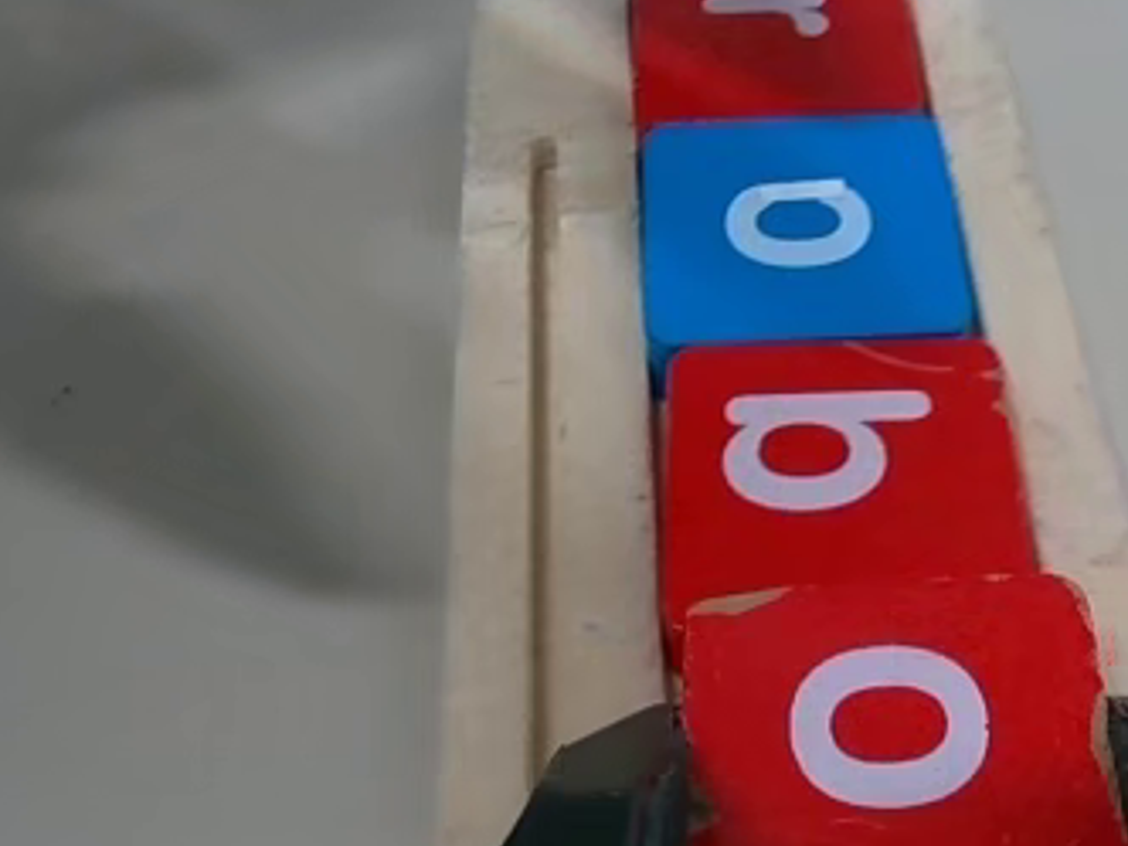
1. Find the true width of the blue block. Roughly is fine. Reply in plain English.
My estimate is 31 millimetres.
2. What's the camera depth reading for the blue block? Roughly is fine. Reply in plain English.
I'd estimate 132 millimetres.
